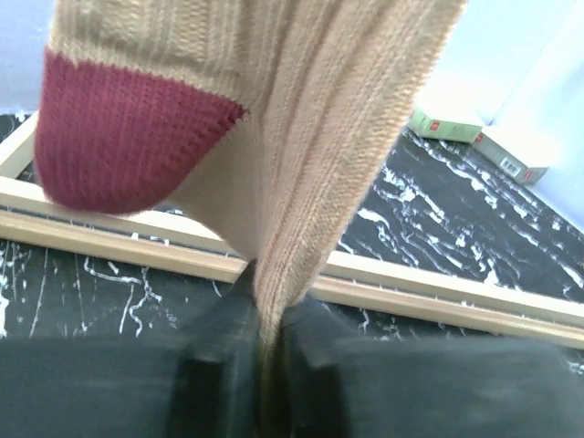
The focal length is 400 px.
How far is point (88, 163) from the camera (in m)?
0.092
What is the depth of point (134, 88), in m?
0.087
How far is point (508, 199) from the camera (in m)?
0.525
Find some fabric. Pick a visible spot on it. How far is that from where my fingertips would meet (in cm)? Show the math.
Where the fingertips would meet: pixel (271, 269), depth: about 14.9 cm
Fabric: pixel (226, 104), depth: about 9.2 cm
Ahead = object depth - fingertip depth = 9.2 - 14.9 = -5.7 cm
Right of the fingertips: about -0.9 cm
Down from the fingertips: about -4.5 cm
Total distance = sqrt(ahead^2 + right^2 + down^2) = sqrt((-5.7)^2 + (-0.9)^2 + (-4.5)^2) = 7.3 cm
